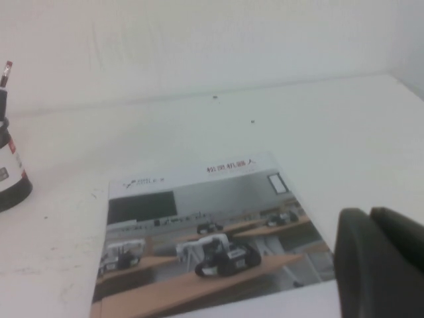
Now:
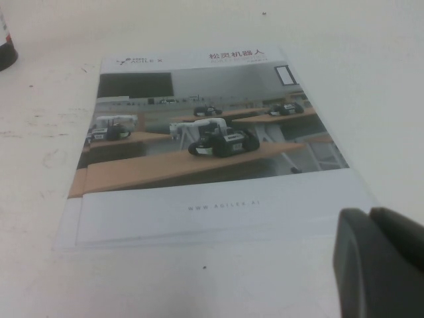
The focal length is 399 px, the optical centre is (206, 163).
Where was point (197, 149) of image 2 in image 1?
[203, 270]
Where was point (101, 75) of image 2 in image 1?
[109, 200]
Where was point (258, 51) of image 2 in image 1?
[250, 161]
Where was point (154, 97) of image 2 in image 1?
[159, 218]
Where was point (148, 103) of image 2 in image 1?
[154, 225]
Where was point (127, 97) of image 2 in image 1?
[134, 220]
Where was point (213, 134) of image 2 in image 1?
[217, 251]
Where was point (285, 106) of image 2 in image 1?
[281, 215]
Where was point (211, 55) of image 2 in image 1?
[208, 169]
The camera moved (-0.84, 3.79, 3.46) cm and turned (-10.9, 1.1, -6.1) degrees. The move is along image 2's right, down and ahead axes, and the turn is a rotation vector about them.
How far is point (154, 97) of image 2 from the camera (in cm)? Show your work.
Same point in image 1: (159, 218)
Lens distortion: small
Corrected for the turn = (159, 218) rotated by (10.9, -1.1, 6.1) degrees = (150, 136)
Shift in y = 136 - 97 = 39 px
Pixels from centre = 136 - 163 = -27 px
Depth = (focal length × move down - pixels from centre × move ahead) / shift = (399 × 3.79 - (-27) × 3.46) / 39 = (1512.21 - (-93.42)) / 39 = 1605.63 / 39 = 41.2 cm
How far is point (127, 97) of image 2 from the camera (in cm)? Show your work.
Same point in image 1: (134, 220)
Lens distortion: small
Corrected for the turn = (134, 220) rotated by (10.9, -1.1, 6.1) degrees = (125, 136)
Shift in y = 136 - 97 = 39 px
Pixels from centre = 136 - 163 = -27 px
Depth = (focal length × move down - pixels from centre × move ahead) / shift = (399 × 3.79 - (-27) × 3.46) / 39 = (1512.21 - (-93.42)) / 39 = 1605.63 / 39 = 41.2 cm
